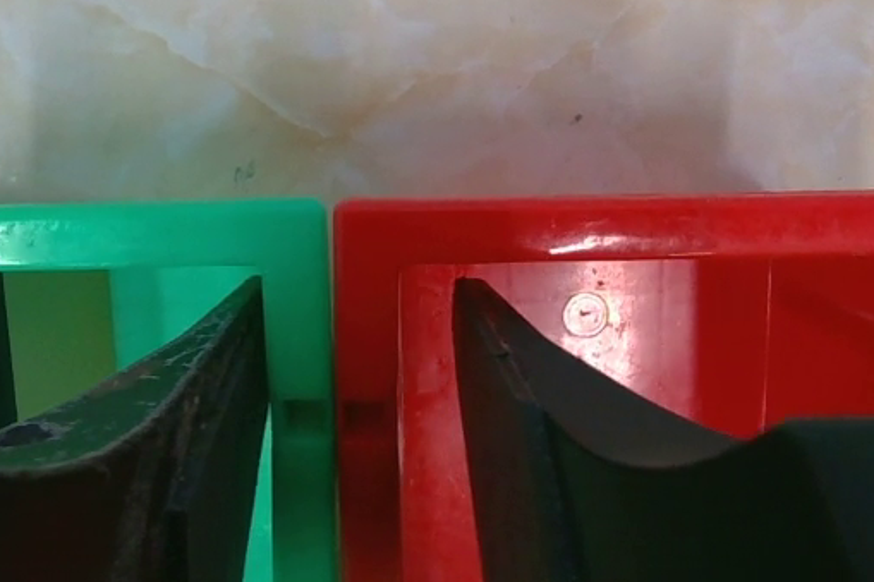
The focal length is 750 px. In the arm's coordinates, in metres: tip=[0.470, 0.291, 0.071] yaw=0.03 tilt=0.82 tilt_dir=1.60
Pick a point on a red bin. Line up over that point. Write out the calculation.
Red bin: at (768, 308)
Where the gripper would land: (367, 290)
Gap right in the image ≈ 0.103 m
Gap up in the image ≈ -0.012 m
Image right, in the arm's axes = (cos(yaw), sin(yaw)) = (cos(0.03), sin(0.03)) = (1.000, 0.030)
Image up, in the arm's axes = (-sin(yaw), cos(yaw)) = (-0.030, 1.000)
Move = gap right * image right + gap up * image up = 0.103 * (1.000, 0.030) + (-0.012) * (-0.030, 1.000) = (0.103, -0.009) m
Goal = tip + move = (0.470, 0.291) + (0.103, -0.009) = (0.573, 0.282) m
Distance to move = sqrt(0.103^2 + (-0.009)^2) = 0.103 m
Lined up to begin with (within 0.02 m)? 0.103 >= 0.02, so no
